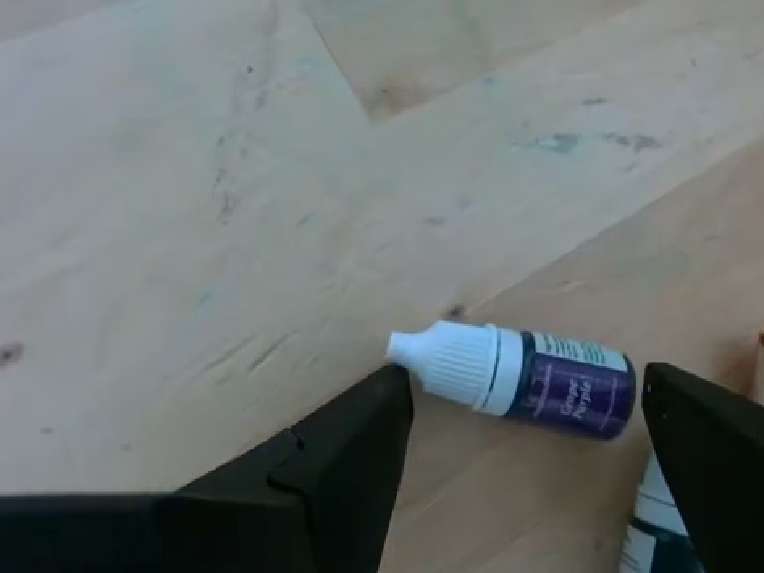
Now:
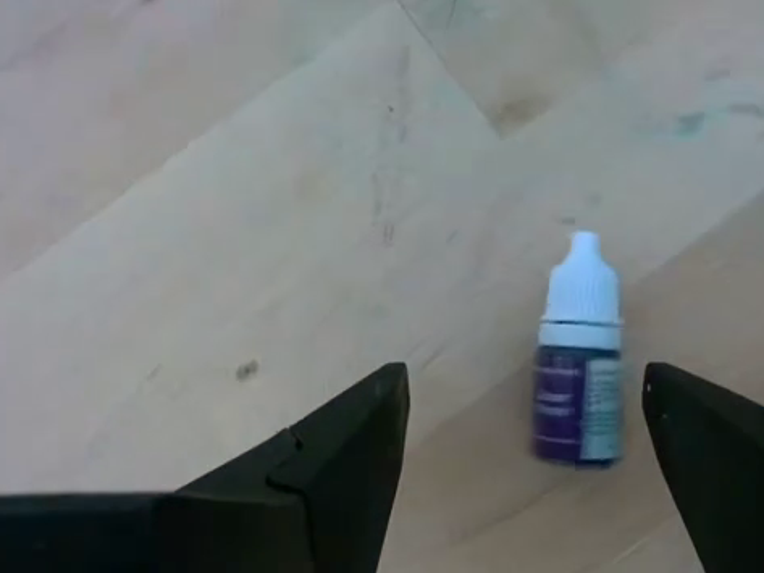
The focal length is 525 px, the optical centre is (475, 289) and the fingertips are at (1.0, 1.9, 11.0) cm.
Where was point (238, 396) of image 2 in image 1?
out of view
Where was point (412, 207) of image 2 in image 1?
[261, 182]
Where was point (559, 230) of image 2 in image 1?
[423, 230]
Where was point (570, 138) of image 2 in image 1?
[446, 137]
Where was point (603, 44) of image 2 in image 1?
[490, 48]
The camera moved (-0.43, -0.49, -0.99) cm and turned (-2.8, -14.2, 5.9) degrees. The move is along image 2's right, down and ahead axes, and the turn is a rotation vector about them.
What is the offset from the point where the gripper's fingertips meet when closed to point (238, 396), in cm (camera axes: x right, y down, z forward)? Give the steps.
Match in image 1: out of view, so can't triangulate
Depth by eye ≈ 12.7 cm
Right of the camera = (x − centre x) × depth ÷ focal length = (238 − 475) × 12.7 ÷ 525 = -5.7 cm
Down from the camera = (y − centre y) × depth ÷ focal length = (396 − 289) × 12.7 ÷ 525 = 2.6 cm
From the fingertips = (right, down, depth) − fingertips = (-5.7, 2.6, 12.7) − (1.0, 1.9, 11.0) = (-6.7, 0.7, 1.7) cm
Between the fingers? no
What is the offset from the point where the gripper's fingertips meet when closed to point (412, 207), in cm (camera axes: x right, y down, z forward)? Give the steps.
Match in image 1: (261, 182)
Lens distortion: small
Without the rotation = (261, 182) rotated by (2.8, 14.2, -5.9) degrees = (390, 178)
Disparity in y = 178 − 207 = -29 px
Pixels from centre = 178 − 289 = -111 px
Depth = (focal length × move down − pixels from centre × move ahead) ÷ disparity = (525 × (-0.49) − (-111) × (-0.99)) ÷ (-29) = (-257.25 − 109.89) ÷ (-29) = -367.14 ÷ (-29) = 12.7 cm
Right of the camera = (x − centre x) × depth ÷ focal length = (412 − 475) × 12.7 ÷ 525 = -1.5 cm
Down from the camera = (y − centre y) × depth ÷ focal length = (207 − 289) × 12.7 ÷ 525 = -2.0 cm
From the fingertips = (right, down, depth) − fingertips = (-1.5, -2.0, 12.7) − (1.0, 1.9, 11.0) = (-2.5, -3.9, 1.7) cm
Between the fingers? no
